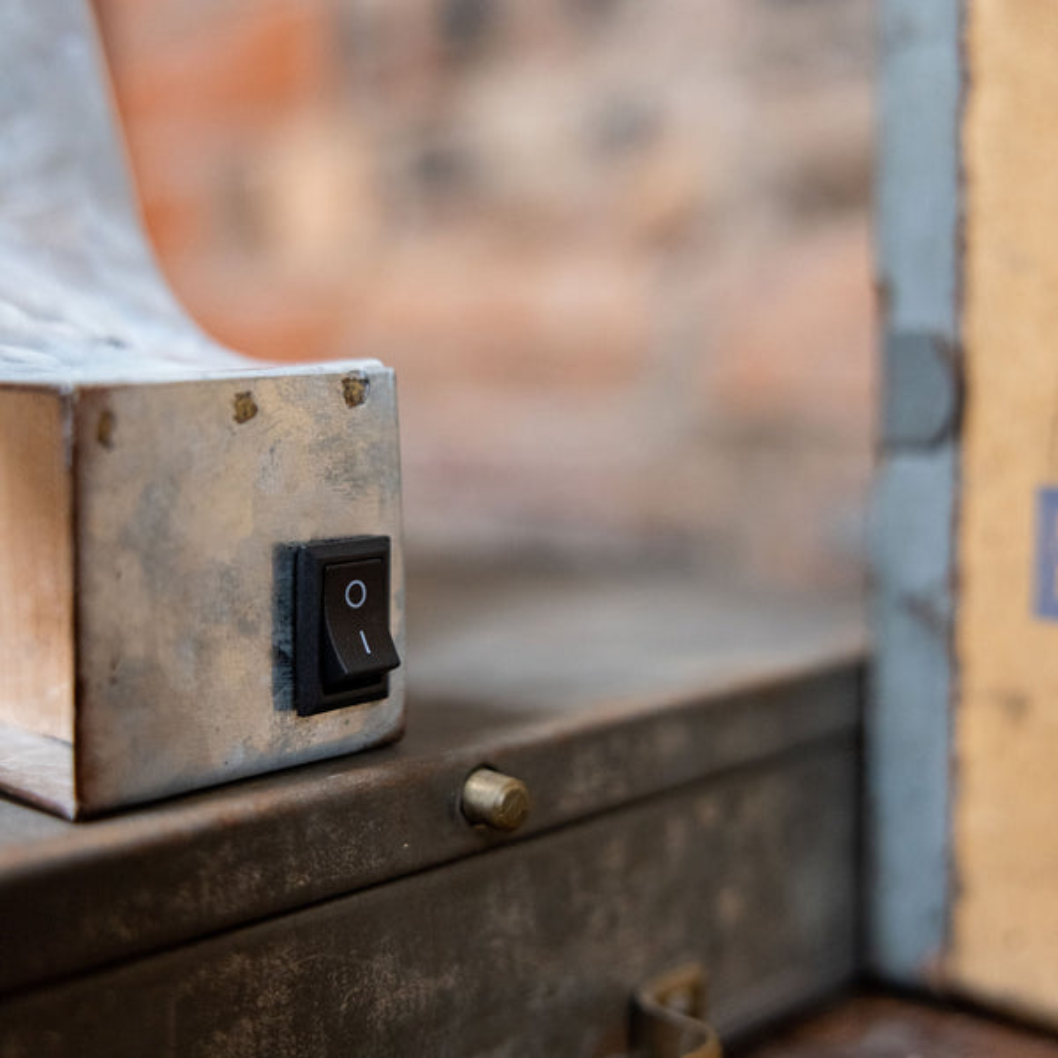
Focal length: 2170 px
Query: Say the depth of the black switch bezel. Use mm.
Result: About 259 millimeters.
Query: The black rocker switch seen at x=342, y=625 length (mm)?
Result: 21 millimeters end to end.
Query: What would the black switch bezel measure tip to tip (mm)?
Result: It's 21 millimeters long.
